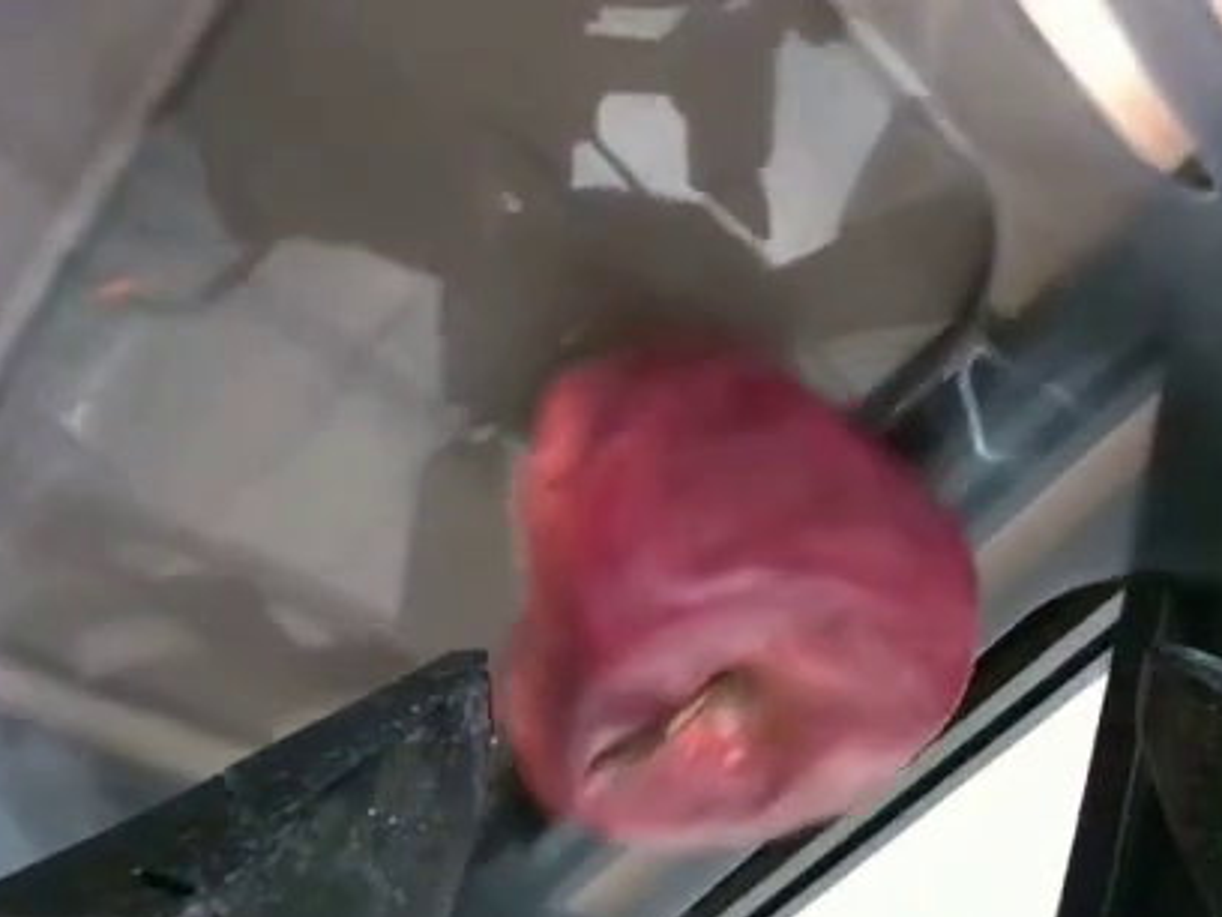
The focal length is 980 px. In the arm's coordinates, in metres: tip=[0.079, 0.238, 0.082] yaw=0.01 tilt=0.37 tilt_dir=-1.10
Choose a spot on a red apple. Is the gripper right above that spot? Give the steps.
Red apple: at (738, 633)
Going straight down, the gripper lands at: (825, 659)
Gap right in the image: about -0.011 m
Gap up in the image: about 0.005 m
Image right, in the arm's axes = (cos(yaw), sin(yaw)) = (cos(0.01), sin(0.01)) = (1.000, 0.010)
Image up, in the arm's axes = (-sin(yaw), cos(yaw)) = (-0.010, 1.000)
Move = gap right * image right + gap up * image up = -0.011 * (1.000, 0.010) + 0.005 * (-0.010, 1.000) = (-0.011, 0.005) m
Goal = tip + move = (0.079, 0.238) + (-0.011, 0.005) = (0.068, 0.243) m
Distance to move = sqrt((-0.011)^2 + 0.005^2) = 0.012 m
Lined up (within 0.02 m)? 0.012 < 0.02, so yes
